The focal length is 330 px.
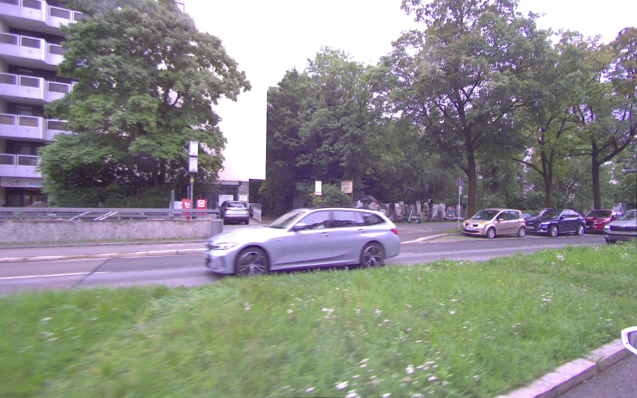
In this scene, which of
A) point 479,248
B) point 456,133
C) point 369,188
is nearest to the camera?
point 479,248

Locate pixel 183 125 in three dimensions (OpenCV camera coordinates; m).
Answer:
(-7.98, -4.24, 18.94)

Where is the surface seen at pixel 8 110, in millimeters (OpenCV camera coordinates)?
(-24268, -6768, 25384)

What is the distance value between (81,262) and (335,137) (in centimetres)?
2555

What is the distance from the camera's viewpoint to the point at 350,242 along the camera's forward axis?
737 cm

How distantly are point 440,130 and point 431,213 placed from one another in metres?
12.7

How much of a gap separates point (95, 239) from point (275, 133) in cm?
1959

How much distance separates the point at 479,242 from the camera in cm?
1337

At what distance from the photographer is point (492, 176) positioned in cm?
3930

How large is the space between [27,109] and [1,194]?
667 cm

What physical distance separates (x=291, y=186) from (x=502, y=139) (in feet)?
70.0

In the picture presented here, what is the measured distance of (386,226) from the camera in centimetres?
792

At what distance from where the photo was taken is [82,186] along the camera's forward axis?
18.4 metres

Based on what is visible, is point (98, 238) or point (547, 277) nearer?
point (547, 277)

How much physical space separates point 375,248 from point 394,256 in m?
0.54

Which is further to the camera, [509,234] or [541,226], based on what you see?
[541,226]

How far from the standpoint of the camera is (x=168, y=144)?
58.8ft

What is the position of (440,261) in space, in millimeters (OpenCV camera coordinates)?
(2527, 1214, 6881)

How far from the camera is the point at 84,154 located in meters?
16.2

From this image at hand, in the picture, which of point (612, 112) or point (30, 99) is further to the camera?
point (612, 112)

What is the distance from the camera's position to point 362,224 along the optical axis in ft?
24.9

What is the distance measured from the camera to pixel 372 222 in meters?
8.70

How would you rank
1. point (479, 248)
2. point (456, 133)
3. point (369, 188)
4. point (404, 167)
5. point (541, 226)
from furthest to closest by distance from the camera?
point (404, 167) > point (369, 188) > point (456, 133) > point (541, 226) > point (479, 248)
